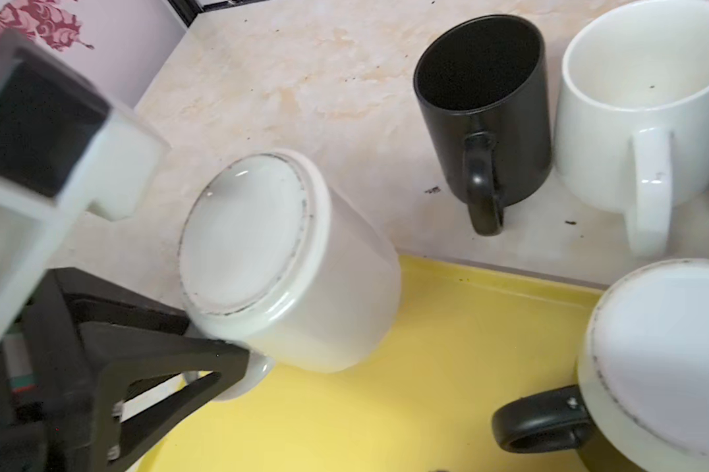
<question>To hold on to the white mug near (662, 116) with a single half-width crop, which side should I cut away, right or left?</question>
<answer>Left</answer>
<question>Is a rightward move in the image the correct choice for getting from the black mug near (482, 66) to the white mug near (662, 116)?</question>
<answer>Yes</answer>
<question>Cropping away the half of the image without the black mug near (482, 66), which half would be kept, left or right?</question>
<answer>Right</answer>
